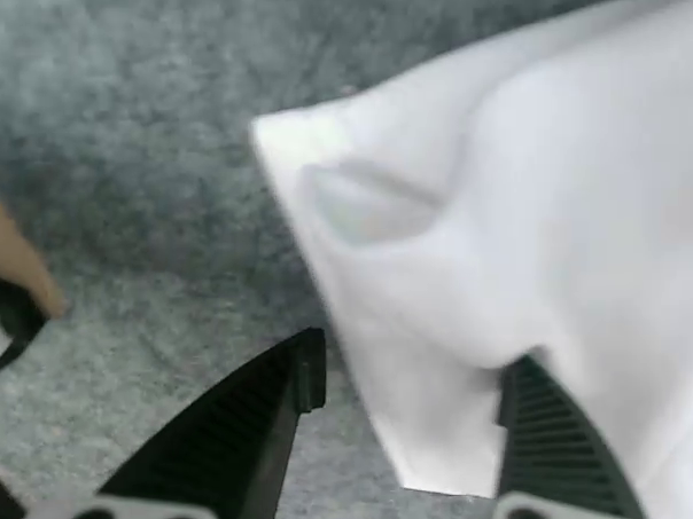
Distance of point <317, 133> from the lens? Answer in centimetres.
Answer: 8.4 centimetres
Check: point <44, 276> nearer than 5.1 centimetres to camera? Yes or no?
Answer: No
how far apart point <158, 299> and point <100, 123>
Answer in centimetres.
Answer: 3.9 centimetres
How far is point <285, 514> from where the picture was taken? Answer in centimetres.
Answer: 15.9 centimetres
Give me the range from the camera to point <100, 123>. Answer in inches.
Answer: 3.4 inches
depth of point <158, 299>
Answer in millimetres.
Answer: 110 millimetres
